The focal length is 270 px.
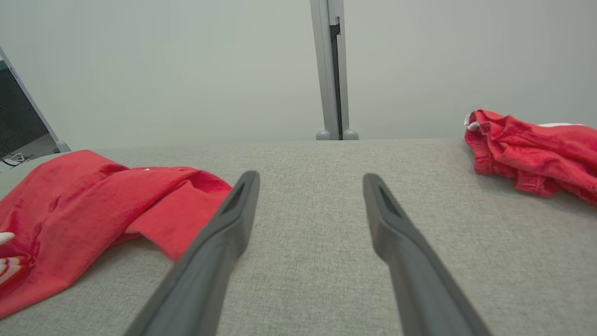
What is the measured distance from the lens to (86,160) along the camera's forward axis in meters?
0.260

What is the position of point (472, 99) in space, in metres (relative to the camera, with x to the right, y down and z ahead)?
(0.385, -0.152, 0.558)

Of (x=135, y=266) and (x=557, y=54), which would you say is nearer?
(x=135, y=266)

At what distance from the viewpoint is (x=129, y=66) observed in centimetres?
73.7

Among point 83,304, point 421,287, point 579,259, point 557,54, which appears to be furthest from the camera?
point 557,54

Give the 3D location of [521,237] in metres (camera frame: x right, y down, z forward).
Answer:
(0.175, 0.055, 0.194)

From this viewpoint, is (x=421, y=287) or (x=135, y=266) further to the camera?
(x=135, y=266)

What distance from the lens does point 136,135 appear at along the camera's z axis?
0.868 m

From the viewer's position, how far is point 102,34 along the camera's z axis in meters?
0.705

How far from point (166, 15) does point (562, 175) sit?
779mm

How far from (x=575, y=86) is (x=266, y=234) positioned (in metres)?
0.688

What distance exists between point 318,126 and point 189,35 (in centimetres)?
38.1

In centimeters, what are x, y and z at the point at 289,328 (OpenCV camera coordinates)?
(-0.6, 10.1, 16.7)

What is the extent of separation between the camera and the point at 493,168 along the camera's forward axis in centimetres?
25.0

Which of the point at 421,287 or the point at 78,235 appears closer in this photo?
the point at 421,287

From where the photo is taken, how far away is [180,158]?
1.367ft

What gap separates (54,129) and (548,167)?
1326mm

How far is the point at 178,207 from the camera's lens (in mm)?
229

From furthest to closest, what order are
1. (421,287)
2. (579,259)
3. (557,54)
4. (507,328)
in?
(557,54)
(579,259)
(507,328)
(421,287)

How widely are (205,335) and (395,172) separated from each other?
0.866ft

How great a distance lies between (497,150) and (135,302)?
32.6 centimetres

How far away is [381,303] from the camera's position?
0.169 meters

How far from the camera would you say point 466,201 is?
0.768 feet
